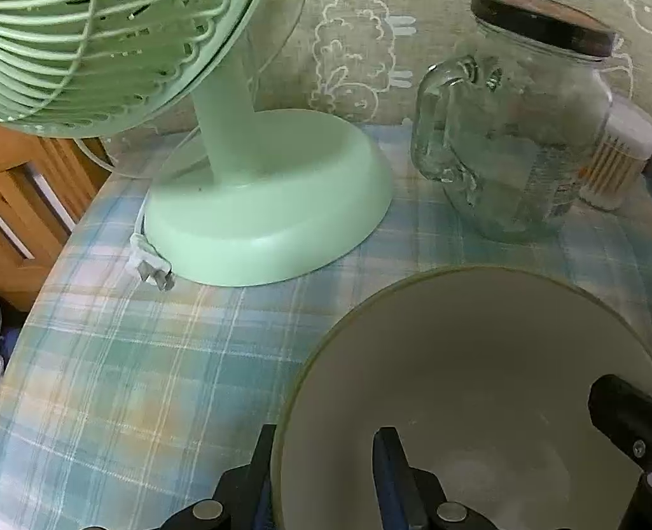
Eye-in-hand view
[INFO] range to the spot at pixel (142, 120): 5.2 inches
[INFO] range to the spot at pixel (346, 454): 4.2 inches
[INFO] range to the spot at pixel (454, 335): 4.9 inches
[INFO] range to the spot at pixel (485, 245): 8.6 inches
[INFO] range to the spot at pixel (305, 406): 3.9 inches
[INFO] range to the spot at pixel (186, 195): 9.5 inches
